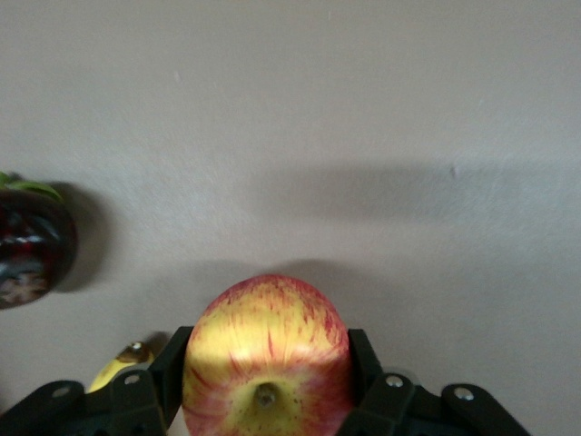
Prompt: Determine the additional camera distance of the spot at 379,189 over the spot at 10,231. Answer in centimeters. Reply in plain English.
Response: From the viewpoint, the spot at 379,189 is farther than the spot at 10,231 by approximately 4 cm.

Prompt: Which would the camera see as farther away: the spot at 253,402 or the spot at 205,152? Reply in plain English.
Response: Of the spot at 253,402 and the spot at 205,152, the one with the larger depth is the spot at 205,152.

